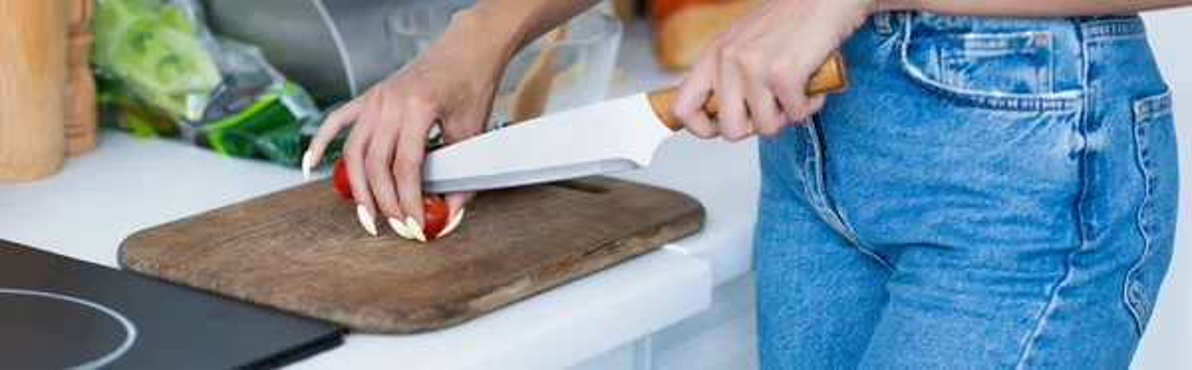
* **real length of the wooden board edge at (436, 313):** 1.2 ft.
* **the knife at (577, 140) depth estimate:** 5.6 ft.
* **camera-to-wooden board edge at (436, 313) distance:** 5.4 ft.
